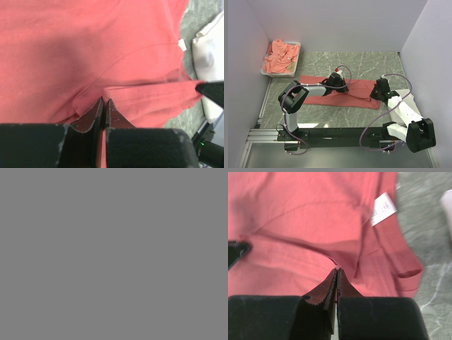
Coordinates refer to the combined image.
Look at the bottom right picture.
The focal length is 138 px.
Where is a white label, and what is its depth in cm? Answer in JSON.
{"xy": [383, 208], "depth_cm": 16.2}
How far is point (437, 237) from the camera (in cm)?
16.1
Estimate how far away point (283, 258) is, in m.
0.223
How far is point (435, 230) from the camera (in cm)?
15.9
